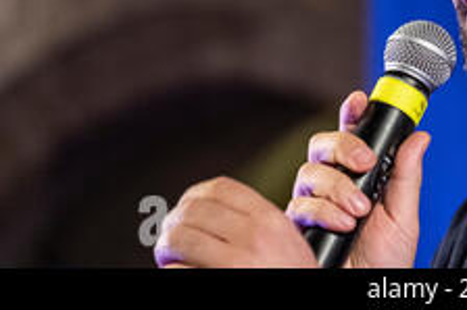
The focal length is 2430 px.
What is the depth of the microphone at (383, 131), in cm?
145.8
